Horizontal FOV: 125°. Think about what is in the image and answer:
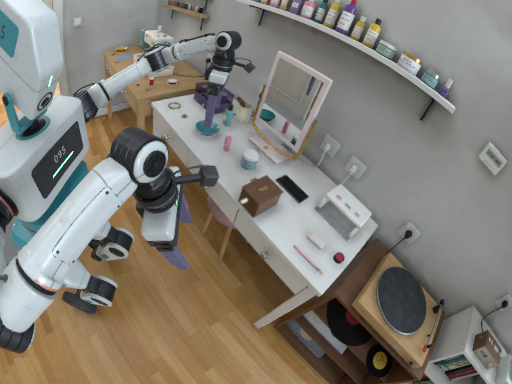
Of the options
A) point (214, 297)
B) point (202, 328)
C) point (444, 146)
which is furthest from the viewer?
point (214, 297)

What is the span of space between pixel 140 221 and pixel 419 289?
5.517 feet

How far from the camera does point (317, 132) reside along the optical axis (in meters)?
1.09

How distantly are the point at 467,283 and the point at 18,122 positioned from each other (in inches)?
64.39

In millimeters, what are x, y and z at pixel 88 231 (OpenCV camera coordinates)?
(-188, 44, 216)

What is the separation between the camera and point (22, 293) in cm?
14.2

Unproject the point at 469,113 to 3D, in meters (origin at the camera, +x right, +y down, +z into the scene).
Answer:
(0.751, -0.276, 0.553)

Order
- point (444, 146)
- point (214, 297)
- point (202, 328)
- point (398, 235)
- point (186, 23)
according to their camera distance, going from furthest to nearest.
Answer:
1. point (186, 23)
2. point (214, 297)
3. point (202, 328)
4. point (398, 235)
5. point (444, 146)

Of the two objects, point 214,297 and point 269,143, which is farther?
point 214,297

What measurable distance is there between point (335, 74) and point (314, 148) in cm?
38.5

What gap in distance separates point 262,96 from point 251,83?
315 millimetres

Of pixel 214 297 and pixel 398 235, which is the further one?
pixel 214 297

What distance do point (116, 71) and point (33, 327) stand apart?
5.742ft

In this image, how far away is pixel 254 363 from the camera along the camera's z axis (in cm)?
109.2

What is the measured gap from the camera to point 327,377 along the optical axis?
1049 mm

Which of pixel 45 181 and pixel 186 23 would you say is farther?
pixel 186 23

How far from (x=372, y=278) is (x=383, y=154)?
1.675 feet

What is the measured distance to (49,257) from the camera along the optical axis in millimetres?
173

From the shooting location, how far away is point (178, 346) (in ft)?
3.45

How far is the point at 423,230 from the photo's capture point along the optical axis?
2.760ft

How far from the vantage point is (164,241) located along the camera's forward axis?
333 mm

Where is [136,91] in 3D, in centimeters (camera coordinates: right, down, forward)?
(-71.6, -60.2, 119.7)

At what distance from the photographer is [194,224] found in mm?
1612
